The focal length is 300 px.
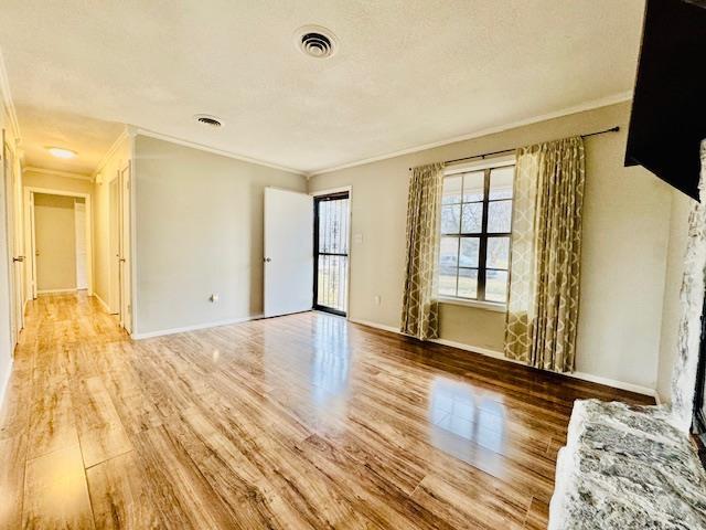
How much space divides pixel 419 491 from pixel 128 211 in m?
4.04

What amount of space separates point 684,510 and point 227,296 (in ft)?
14.6

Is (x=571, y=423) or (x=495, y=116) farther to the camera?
(x=495, y=116)

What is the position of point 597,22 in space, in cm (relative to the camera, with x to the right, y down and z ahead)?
(136, -135, 165)

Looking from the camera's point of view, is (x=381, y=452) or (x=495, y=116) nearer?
(x=381, y=452)

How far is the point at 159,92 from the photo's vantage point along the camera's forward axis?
2531 millimetres

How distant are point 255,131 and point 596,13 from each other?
9.89 feet

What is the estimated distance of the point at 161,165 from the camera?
3602 millimetres

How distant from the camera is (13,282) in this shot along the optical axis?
305 centimetres

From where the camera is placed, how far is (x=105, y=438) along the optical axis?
175cm

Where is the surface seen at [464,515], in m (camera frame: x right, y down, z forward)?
(0.49, 1.09, 1.30)

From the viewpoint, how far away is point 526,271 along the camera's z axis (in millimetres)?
2898

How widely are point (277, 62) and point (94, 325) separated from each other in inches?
167

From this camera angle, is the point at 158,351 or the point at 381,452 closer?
the point at 381,452

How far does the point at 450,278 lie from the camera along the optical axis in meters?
3.61

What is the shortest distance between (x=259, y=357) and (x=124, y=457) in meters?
1.50

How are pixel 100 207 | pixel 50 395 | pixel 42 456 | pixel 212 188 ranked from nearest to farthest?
pixel 42 456, pixel 50 395, pixel 212 188, pixel 100 207

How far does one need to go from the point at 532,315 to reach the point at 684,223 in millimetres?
1271

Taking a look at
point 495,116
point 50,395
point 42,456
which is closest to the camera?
point 42,456

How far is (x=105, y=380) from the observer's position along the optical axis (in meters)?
2.48

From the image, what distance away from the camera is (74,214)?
6.52 metres

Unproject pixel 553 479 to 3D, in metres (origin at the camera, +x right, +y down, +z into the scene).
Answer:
(1.01, 1.09, 1.51)

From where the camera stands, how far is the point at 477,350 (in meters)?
3.33
